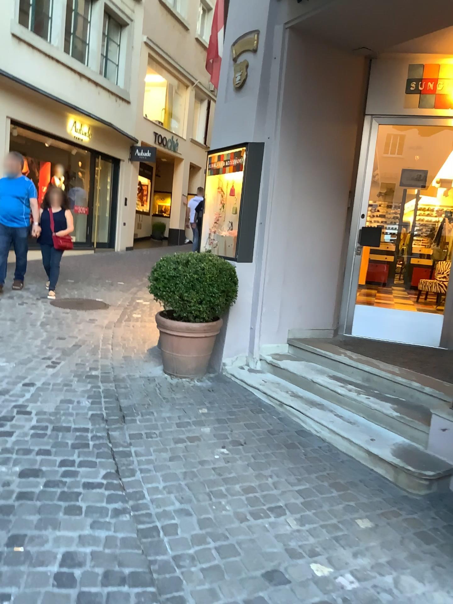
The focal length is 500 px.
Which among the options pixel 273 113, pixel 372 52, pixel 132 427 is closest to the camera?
pixel 132 427

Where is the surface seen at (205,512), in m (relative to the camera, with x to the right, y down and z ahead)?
(-0.09, 0.97, 2.26)

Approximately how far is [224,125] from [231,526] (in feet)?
11.1

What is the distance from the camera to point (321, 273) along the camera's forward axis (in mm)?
4543

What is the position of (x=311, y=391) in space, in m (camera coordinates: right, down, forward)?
(0.62, 0.69, 3.62)

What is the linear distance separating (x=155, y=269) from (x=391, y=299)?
2.34 metres

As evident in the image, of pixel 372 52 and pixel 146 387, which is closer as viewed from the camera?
pixel 146 387

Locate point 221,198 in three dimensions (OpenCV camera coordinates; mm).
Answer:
(-34, -869, 4504)

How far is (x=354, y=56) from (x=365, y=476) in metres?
3.51

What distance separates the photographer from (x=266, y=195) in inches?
161

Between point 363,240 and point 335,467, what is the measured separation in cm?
259

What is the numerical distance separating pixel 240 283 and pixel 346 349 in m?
1.05

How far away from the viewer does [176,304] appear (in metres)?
3.90

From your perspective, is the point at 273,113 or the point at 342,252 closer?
the point at 273,113

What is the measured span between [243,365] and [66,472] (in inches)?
79.0

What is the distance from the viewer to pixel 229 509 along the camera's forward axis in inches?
90.4

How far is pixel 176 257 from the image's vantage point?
158 inches

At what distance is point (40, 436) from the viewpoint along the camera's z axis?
279cm

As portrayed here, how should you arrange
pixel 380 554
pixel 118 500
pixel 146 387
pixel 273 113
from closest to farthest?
pixel 380 554 → pixel 118 500 → pixel 146 387 → pixel 273 113

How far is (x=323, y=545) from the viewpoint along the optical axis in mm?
2109

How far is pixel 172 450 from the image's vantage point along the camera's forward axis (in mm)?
2818

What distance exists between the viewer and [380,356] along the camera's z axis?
157 inches

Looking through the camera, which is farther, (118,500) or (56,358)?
(56,358)
